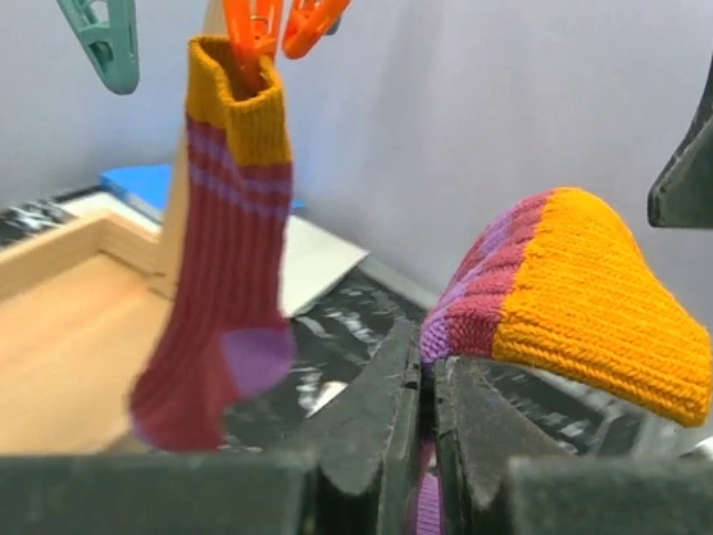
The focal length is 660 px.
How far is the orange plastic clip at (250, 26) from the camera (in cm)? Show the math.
Real size ≈ 2.4 cm
Edges: (228, 30), (280, 23)
Size in the image = √((280 − 228)² + (30 − 23)²) = 52 px
Distance from the camera = focal length × real size ÷ size in the image = 660 × 2.4 ÷ 52 = 30.5 cm
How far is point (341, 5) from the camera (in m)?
0.342
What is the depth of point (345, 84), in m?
0.891
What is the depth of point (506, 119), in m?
0.796
